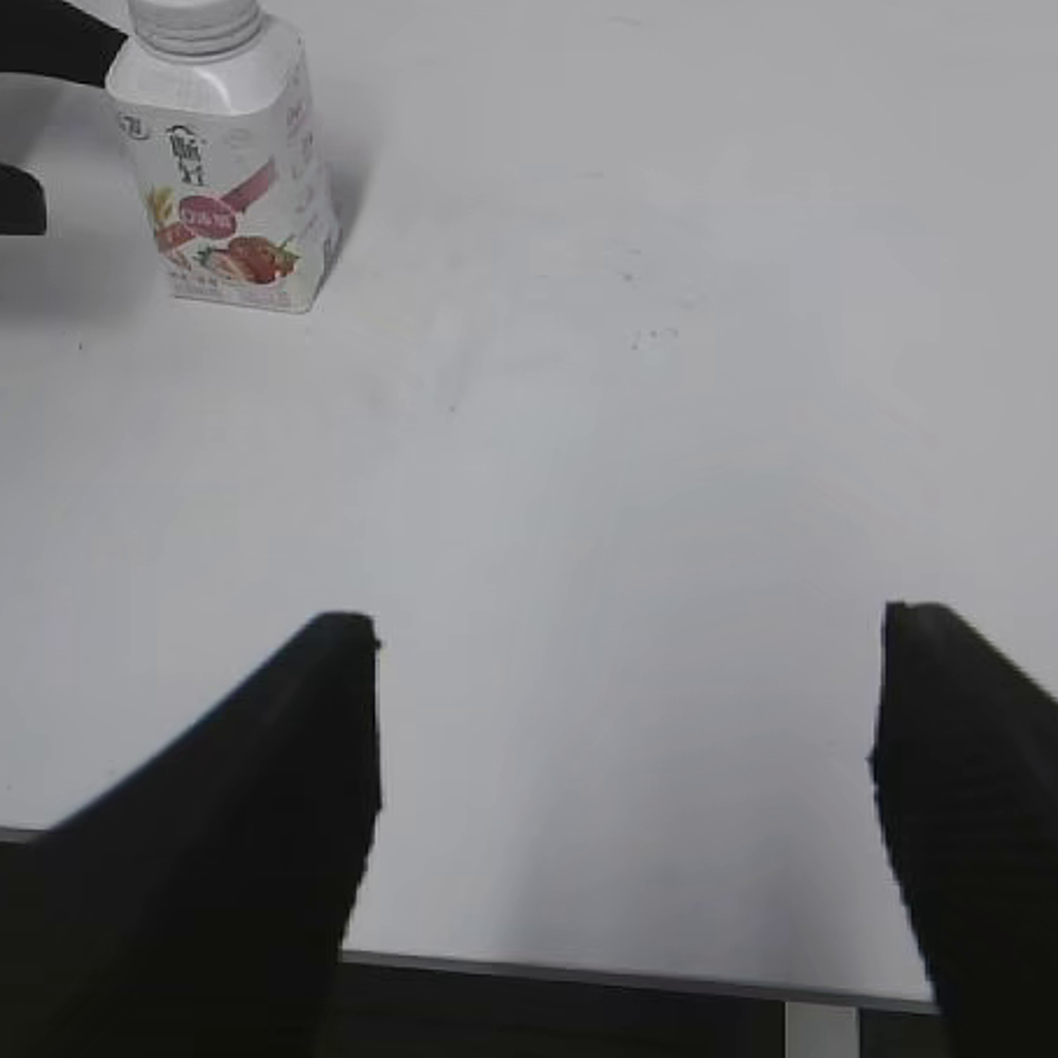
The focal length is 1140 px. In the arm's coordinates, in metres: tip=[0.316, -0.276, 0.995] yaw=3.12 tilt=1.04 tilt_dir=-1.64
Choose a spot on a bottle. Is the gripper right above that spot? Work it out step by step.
Bottle: pixel (229, 161)
Going straight down, the gripper lands at: (564, 1048)
Offset right in the image ≈ -0.120 m
Offset up in the image ≈ 0.260 m
Image right, in the arm's axes = (cos(yaw), sin(yaw)) = (cos(3.12), sin(3.12)) = (-1.000, 0.022)
Image up, in the arm's axes = (-sin(yaw), cos(yaw)) = (-0.022, -1.000)
Move = offset right * image right + offset up * image up = -0.120 * (-1.000, 0.022) + 0.260 * (-0.022, -1.000) = (0.114, -0.263) m
Goal = tip + move = (0.316, -0.276) + (0.114, -0.263) = (0.430, -0.539) m
Length of the move = sqrt(0.114^2 + (-0.263)^2) = 0.287 m
Lined up (within 0.02 m)? 0.287 >= 0.02, so no
